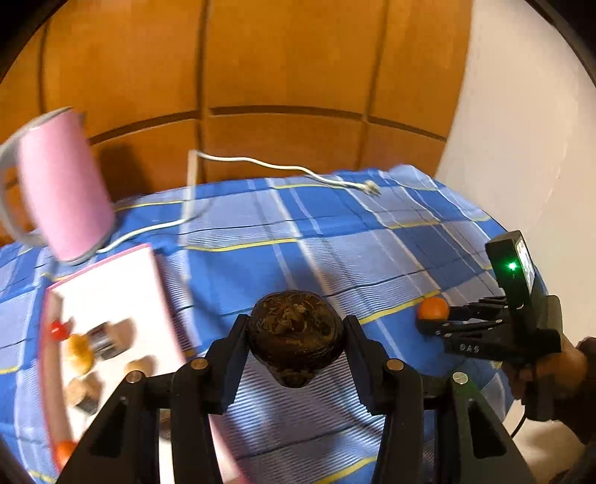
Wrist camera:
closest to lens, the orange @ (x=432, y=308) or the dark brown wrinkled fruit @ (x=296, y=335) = dark brown wrinkled fruit
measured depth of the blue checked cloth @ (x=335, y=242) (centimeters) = 35
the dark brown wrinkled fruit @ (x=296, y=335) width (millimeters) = 43
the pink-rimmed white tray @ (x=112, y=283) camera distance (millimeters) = 231
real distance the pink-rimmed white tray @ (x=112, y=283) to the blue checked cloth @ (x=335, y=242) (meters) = 0.33
